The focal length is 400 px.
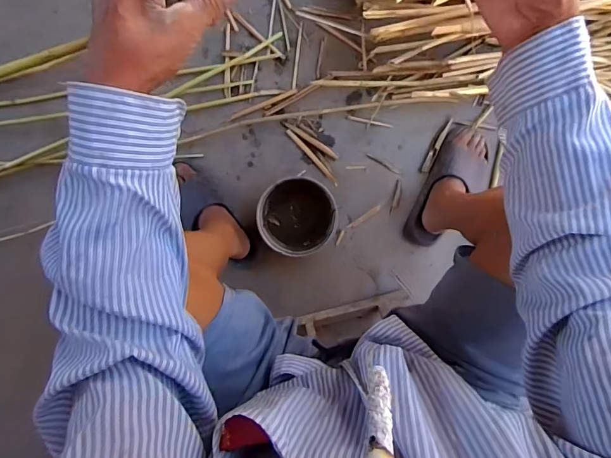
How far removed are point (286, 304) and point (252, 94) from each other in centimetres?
46.3

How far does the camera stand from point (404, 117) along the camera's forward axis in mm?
858

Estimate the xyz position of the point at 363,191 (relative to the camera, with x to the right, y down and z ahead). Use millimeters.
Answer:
(129, -82, 873)

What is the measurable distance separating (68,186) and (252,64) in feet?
2.027

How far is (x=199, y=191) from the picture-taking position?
2.698ft

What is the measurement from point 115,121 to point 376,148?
0.650 metres

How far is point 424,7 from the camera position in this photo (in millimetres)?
670

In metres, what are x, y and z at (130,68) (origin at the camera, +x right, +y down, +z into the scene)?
(-0.124, -0.114, 0.287)

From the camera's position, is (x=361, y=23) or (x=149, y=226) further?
(x=361, y=23)

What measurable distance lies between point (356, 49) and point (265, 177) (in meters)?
0.330

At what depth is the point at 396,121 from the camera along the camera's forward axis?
85.9cm

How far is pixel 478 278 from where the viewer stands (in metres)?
0.501

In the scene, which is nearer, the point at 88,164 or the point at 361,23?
the point at 88,164

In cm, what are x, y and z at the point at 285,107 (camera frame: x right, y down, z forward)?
(-4.0, -25.9, 84.8)

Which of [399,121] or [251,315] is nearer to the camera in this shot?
[251,315]

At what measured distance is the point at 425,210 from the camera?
850 mm

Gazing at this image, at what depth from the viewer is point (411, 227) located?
877 millimetres

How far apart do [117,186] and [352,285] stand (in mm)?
654

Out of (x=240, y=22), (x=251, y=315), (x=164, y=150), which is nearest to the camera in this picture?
(x=164, y=150)

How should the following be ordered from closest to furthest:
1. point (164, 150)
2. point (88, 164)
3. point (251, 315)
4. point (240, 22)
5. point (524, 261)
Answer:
point (88, 164), point (164, 150), point (524, 261), point (251, 315), point (240, 22)

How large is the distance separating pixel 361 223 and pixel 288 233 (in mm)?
165

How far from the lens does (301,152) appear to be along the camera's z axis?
0.856 metres

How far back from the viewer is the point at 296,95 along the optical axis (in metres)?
0.843
